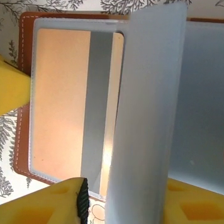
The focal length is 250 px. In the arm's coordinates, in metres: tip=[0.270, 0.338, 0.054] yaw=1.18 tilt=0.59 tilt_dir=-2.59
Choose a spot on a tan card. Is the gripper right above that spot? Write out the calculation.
Tan card: at (59, 101)
Spot straight below the gripper: (148, 158)
Offset right in the image ≈ -0.050 m
Offset up in the image ≈ 0.027 m
Image right, in the arm's axes = (cos(yaw), sin(yaw)) = (cos(1.18), sin(1.18)) = (0.381, 0.925)
Image up, in the arm's axes = (-sin(yaw), cos(yaw)) = (-0.925, 0.381)
Move = offset right * image right + offset up * image up = -0.050 * (0.381, 0.925) + 0.027 * (-0.925, 0.381) = (-0.044, -0.036) m
Goal = tip + move = (0.270, 0.338) + (-0.044, -0.036) = (0.226, 0.302) m
Length of the move = sqrt((-0.044)^2 + (-0.036)^2) = 0.057 m
Lined up (within 0.02 m)? 0.057 >= 0.02, so no
